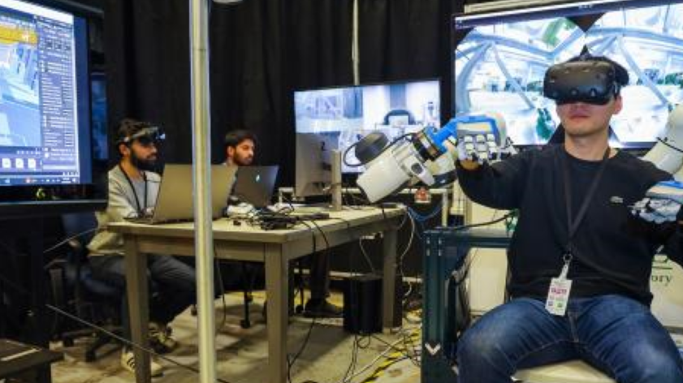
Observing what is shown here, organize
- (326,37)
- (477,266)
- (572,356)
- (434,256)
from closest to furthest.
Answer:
(572,356) < (434,256) < (477,266) < (326,37)

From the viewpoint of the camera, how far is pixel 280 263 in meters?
1.85

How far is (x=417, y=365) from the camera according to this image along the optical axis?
8.16ft

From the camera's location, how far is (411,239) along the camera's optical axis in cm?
385

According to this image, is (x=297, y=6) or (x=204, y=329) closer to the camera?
(x=204, y=329)

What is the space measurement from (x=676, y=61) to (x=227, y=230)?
197 cm

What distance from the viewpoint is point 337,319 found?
3.32 m

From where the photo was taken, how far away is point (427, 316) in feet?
6.29

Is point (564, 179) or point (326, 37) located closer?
point (564, 179)

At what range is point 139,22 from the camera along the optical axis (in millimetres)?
3282

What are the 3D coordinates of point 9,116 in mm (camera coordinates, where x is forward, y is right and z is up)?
(1020, -660, 149)

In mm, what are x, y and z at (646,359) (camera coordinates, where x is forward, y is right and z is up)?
(1232, 710, -390)

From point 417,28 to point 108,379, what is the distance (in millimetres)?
3758

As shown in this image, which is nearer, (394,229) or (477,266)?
(477,266)

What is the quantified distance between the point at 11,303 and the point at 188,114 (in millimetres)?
1731

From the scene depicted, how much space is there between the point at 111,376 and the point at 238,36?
2.67 meters

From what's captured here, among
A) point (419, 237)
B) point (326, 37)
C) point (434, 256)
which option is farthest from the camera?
point (326, 37)

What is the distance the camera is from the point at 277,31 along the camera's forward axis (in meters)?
4.24

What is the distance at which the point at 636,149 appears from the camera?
7.52ft

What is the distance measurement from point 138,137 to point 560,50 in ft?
6.70

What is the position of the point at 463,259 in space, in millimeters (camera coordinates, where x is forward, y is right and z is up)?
(1914, 443, -247)

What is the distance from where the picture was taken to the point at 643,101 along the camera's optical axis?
7.45 ft

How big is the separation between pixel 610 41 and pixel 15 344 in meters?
2.48
